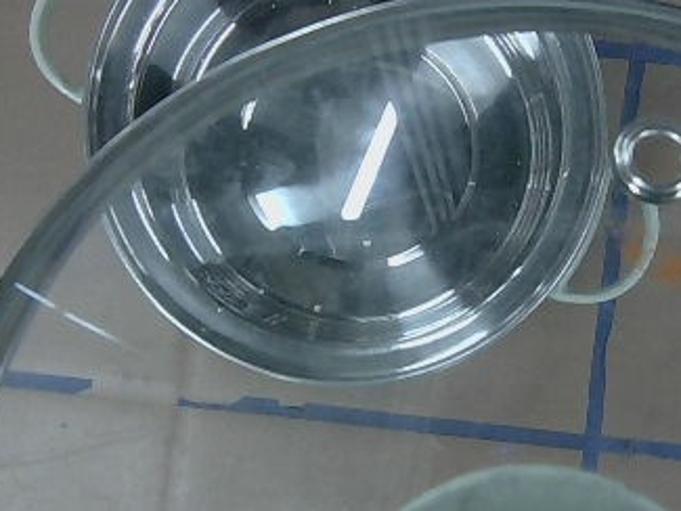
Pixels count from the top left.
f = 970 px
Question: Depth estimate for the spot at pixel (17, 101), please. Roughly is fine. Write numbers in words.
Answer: sixty centimetres

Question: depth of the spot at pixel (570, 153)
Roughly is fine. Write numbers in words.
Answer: forty-six centimetres

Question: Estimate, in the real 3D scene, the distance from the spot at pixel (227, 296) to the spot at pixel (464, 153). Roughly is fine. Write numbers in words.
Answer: thirteen centimetres

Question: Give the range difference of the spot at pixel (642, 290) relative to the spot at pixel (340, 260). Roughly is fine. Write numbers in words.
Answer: nine centimetres

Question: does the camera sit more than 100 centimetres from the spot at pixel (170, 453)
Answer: no

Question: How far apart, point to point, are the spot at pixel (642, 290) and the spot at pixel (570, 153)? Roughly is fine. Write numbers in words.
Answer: fifteen centimetres

